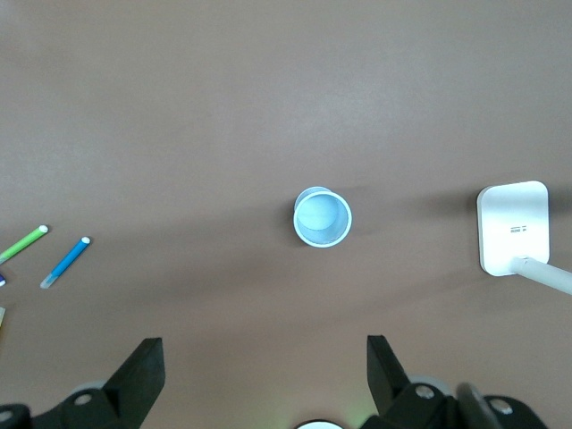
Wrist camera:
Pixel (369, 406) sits 70.0 cm from the camera.
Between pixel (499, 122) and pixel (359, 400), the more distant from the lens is pixel (359, 400).
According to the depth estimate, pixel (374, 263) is 64.9 cm from the camera.
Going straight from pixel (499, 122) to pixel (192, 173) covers 55.2 cm.
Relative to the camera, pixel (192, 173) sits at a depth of 62.4 cm.
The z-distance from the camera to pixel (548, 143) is 60.9 cm.
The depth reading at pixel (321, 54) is 58.8 cm.
